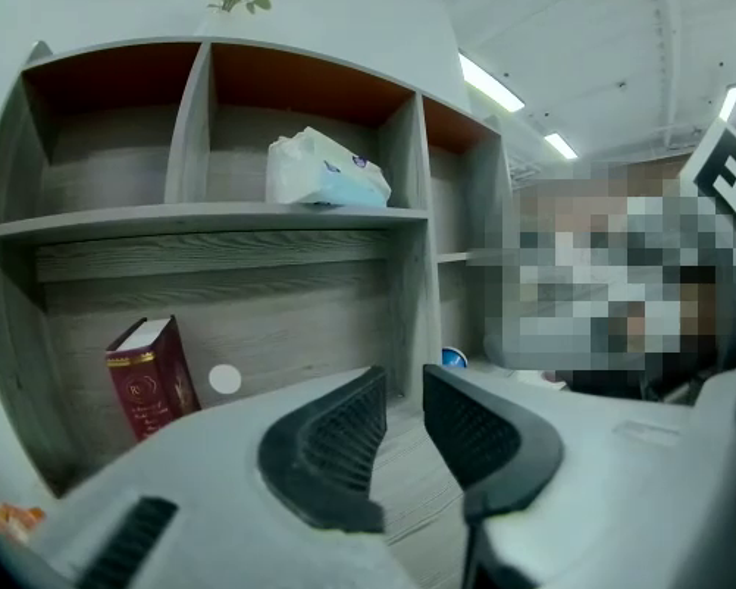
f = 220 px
<question>Is pixel column 365, row 188 nearer to the point the photo was taken from than pixel column 219, row 284? Answer yes or no.</question>
<answer>yes</answer>
<question>Compare the depth of the tissue pack seen at column 323, row 169 and pixel column 419, row 68; which is closer to the camera?</question>
<answer>the tissue pack seen at column 323, row 169</answer>
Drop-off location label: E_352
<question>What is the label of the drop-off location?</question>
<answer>The drop-off location label is E_352.</answer>
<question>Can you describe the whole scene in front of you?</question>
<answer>Your gripper is in front of a grey wood-grain shelf unit with several compartments. A soft plastic-wrapped pack sits on the upper shelf, and a dark red book with gold markings stands below it. To the right, part of the view is pixelated, and there are bright lights on the ceiling.</answer>
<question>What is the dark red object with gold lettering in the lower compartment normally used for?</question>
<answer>It looks like a book, which is normally used for reading.</answer>
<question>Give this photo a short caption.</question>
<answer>Gripper facing a wooden shelf unit</answer>
